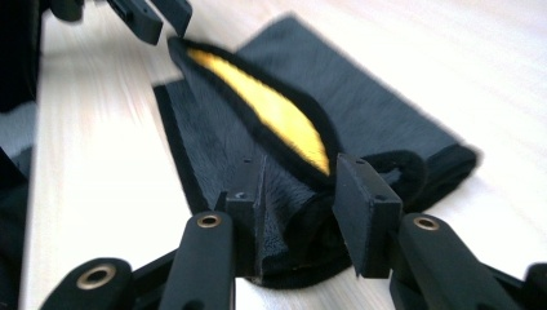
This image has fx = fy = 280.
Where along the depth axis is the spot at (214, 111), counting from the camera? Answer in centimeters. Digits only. 18.7
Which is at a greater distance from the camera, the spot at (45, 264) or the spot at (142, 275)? spot at (45, 264)
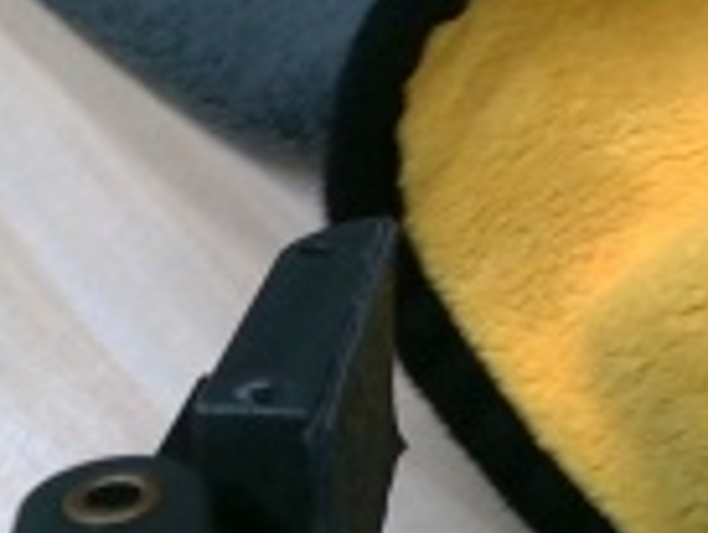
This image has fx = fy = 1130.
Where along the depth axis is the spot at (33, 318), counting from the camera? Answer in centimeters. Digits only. 16.9
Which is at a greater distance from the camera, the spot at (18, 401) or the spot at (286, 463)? spot at (18, 401)
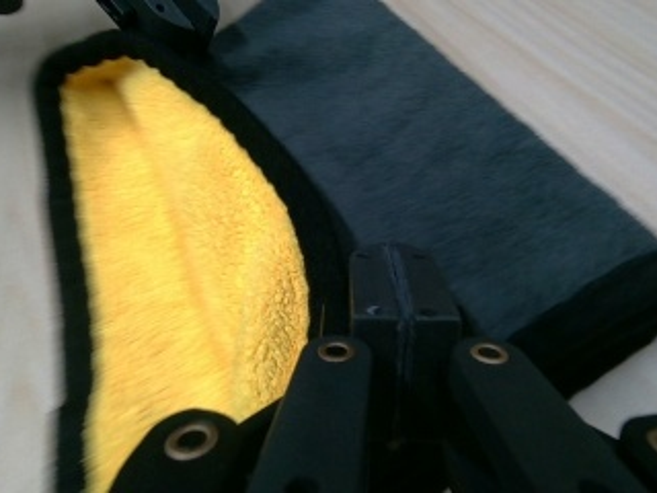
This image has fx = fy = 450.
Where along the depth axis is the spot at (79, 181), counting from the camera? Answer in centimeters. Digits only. 18.6
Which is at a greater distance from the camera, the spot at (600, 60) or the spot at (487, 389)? spot at (600, 60)
